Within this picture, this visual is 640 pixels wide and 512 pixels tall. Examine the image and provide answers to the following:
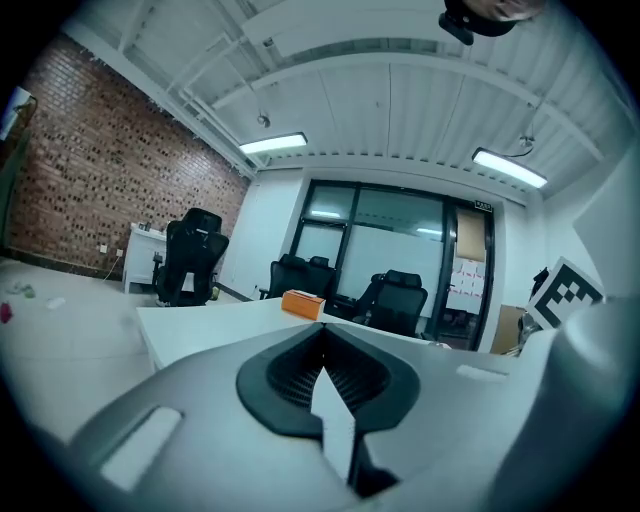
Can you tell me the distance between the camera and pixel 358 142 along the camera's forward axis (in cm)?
197.2

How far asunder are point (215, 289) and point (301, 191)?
2.226m

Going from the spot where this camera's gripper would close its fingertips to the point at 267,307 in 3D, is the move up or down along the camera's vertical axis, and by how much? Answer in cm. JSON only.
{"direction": "down", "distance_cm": 15.7}

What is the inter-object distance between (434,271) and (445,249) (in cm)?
39.5

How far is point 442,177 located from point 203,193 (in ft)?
12.763

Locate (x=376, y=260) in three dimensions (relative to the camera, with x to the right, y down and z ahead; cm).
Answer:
(86.1, 15.3, 229.5)

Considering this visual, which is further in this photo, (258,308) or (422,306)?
(422,306)

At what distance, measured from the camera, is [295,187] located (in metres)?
2.590

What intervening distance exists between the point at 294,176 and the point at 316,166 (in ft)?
1.564

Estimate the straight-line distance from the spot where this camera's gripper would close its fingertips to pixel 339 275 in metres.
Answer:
2.331

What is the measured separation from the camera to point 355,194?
2.584 meters

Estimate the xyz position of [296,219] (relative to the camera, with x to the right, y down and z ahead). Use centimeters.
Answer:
(-45.7, -56.4, 265.0)

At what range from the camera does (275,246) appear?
8.092ft

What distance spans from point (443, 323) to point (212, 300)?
142.01 inches

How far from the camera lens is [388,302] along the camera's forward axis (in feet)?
4.376

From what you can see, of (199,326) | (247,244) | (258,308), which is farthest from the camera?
(247,244)

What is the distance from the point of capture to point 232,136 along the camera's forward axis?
1.885 m

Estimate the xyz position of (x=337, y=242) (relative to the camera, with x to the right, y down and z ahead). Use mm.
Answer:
(261, -140, 2504)

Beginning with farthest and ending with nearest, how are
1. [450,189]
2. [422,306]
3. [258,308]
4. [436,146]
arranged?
[450,189] > [436,146] > [422,306] > [258,308]

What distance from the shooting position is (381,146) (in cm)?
191.8

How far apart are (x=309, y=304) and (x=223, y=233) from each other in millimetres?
2928

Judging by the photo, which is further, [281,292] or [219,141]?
[219,141]

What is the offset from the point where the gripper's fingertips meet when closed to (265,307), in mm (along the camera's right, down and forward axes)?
(-215, 155, 404)

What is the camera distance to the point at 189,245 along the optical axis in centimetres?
88.1

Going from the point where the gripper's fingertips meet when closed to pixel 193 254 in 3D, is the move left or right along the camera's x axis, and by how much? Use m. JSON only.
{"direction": "left", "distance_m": 0.960}

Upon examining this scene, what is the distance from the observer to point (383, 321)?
49.97 inches

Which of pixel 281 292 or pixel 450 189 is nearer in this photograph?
pixel 281 292
